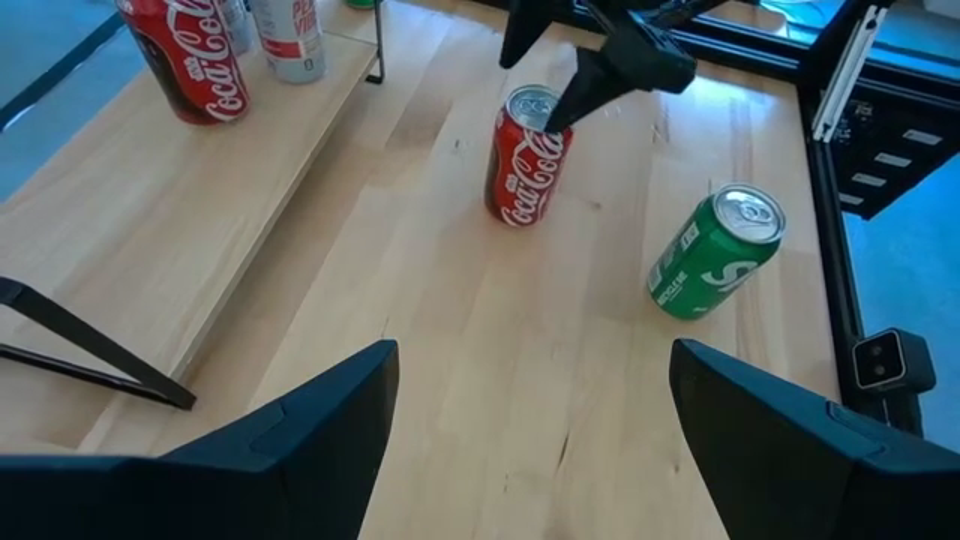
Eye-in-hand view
Guess the length of the red cola can seen at (528, 152). [m]
=> I'd put the red cola can seen at (528, 152) at 0.127 meters.
how wide would u say the red cola can seen at (528, 152) is
[m]
=> Probably around 0.060 meters.
The green can seen at (725, 242) and the red cola can seen at (528, 152): distance, in m?
=> They're about 0.162 meters apart.
how wide the green can seen at (725, 242) is, in m?
=> 0.062 meters or so.
Tell me how long the green can seen at (725, 242) is, end to end. [m]
=> Around 0.126 meters long.
